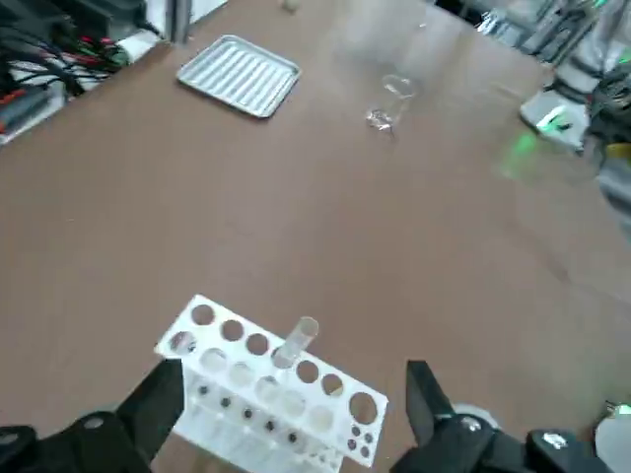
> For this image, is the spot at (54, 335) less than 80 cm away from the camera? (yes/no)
Yes.
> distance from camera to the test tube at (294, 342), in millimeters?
It's roughly 339 mm from the lens.
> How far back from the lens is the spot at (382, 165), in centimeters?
Maybe 80.0 cm.
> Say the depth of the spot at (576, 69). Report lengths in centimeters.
108.9 cm.
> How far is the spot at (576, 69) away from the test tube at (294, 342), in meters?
Roughly 1.220 m in a straight line.
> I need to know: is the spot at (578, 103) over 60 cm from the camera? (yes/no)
Yes.
